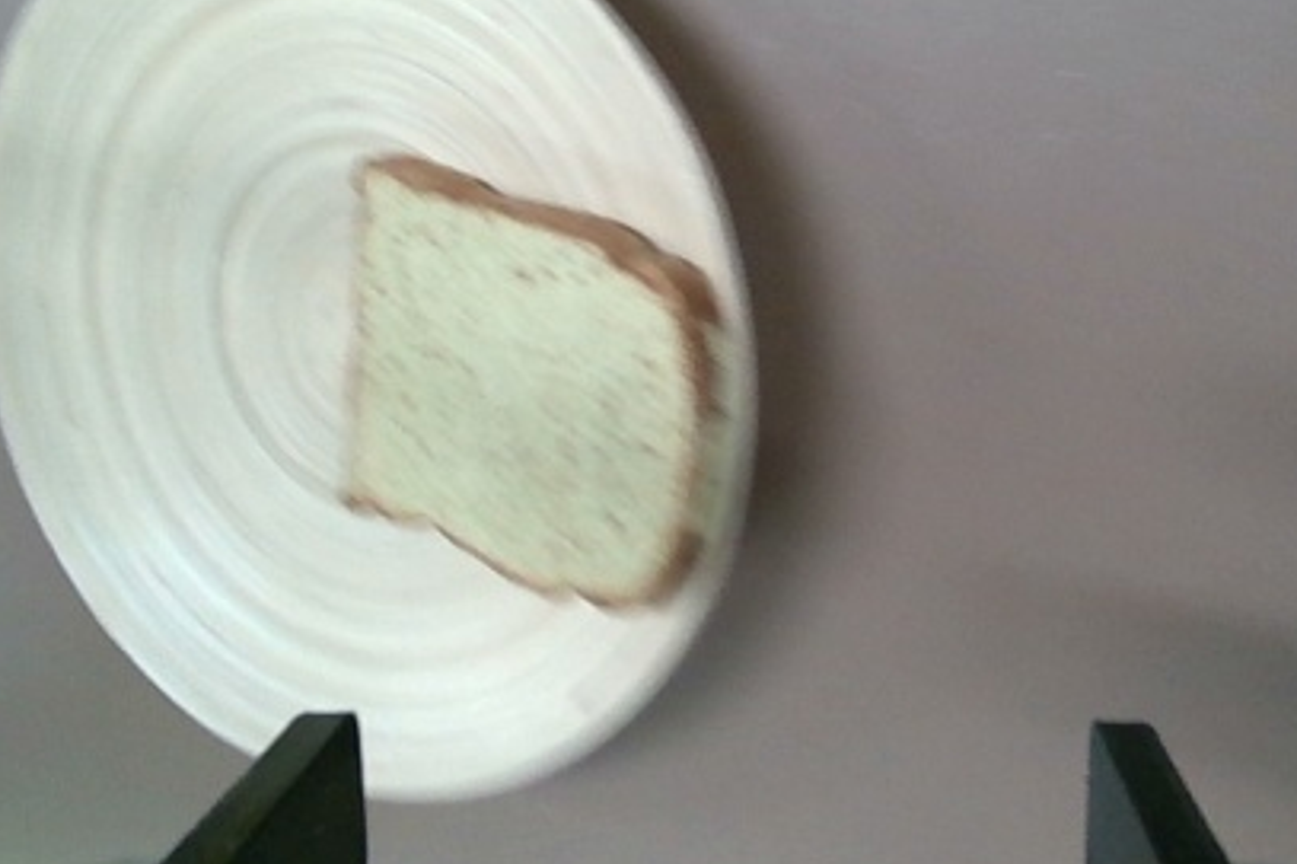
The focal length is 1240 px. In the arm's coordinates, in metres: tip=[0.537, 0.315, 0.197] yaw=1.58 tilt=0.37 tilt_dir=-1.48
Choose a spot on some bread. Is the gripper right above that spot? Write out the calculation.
Bread: at (527, 380)
Spot straight below the gripper: (1026, 414)
Error right in the image ≈ -0.134 m
Error up in the image ≈ 0.010 m
Image right, in the arm's axes = (cos(yaw), sin(yaw)) = (cos(1.58), sin(1.58)) = (-0.009, 1.000)
Image up, in the arm's axes = (-sin(yaw), cos(yaw)) = (-1.000, -0.009)
Move = error right × image right + error up × image up = -0.134 × (-0.009, 1.000) + 0.010 × (-1.000, -0.009) = (-0.009, -0.134) m
New position = tip + move = (0.537, 0.315) + (-0.009, -0.134) = (0.528, 0.181) m
Length of the move = √((-0.009)² + (-0.134)²) = 0.134 m
Lined up (within 0.02 m)? 0.134 ≥ 0.02, so no
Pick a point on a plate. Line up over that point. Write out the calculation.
Plate: at (173, 231)
Spot straight below the gripper: (1026, 414)
Error right in the image ≈ -0.294 m
Error up in the image ≈ 0.047 m
Image right, in the arm's axes = (cos(yaw), sin(yaw)) = (cos(1.58), sin(1.58)) = (-0.009, 1.000)
Image up, in the arm's axes = (-sin(yaw), cos(yaw)) = (-1.000, -0.009)
Move = error right × image right + error up × image up = -0.294 × (-0.009, 1.000) + 0.047 × (-1.000, -0.009) = (-0.044, -0.294) m
New position = tip + move = (0.537, 0.315) + (-0.044, -0.294) = (0.493, 0.021) m
Length of the move = √((-0.044)² + (-0.294)²) = 0.297 m
Already lined up (within 0.02 m)? 0.297 ≥ 0.02, so no
